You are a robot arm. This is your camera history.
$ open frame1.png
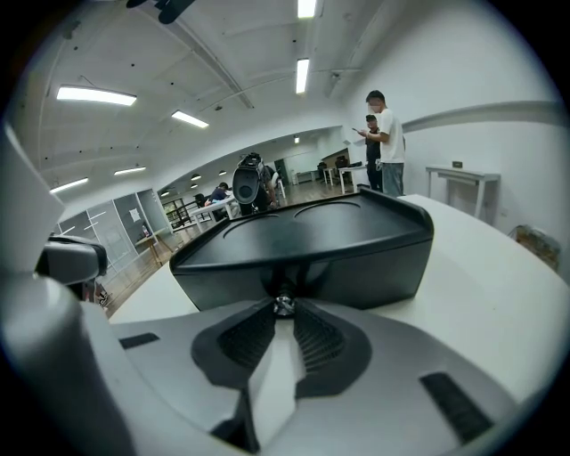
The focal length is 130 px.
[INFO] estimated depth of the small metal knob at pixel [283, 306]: 10.3 cm
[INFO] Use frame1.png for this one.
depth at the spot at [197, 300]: 12.9 cm
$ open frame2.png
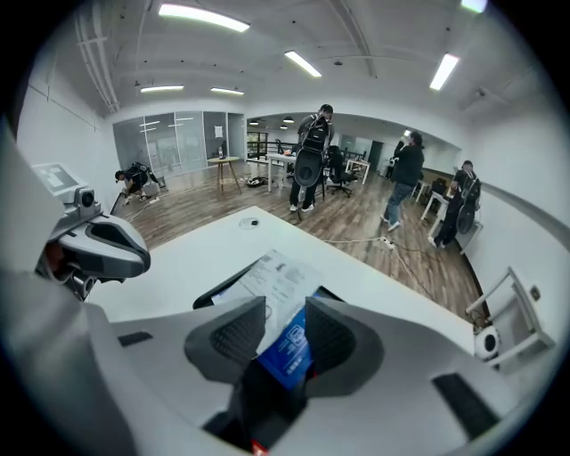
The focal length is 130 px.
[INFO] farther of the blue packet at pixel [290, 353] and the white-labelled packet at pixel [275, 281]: the white-labelled packet
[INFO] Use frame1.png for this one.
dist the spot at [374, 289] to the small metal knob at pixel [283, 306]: 7.6 cm
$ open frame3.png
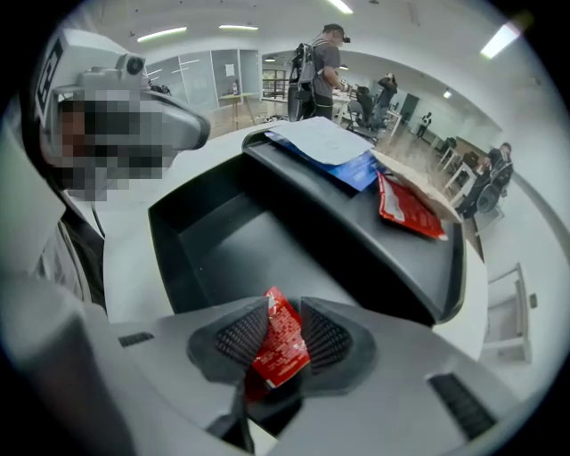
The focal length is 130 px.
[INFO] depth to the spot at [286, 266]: 13.0 cm
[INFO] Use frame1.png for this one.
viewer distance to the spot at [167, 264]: 30.9 cm
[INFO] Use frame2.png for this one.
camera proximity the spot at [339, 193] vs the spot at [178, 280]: the spot at [178, 280]
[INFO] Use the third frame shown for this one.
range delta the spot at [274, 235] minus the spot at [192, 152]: -12.6 cm
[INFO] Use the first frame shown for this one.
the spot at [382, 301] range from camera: 9.9 cm
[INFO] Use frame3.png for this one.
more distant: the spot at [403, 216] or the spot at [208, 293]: the spot at [208, 293]
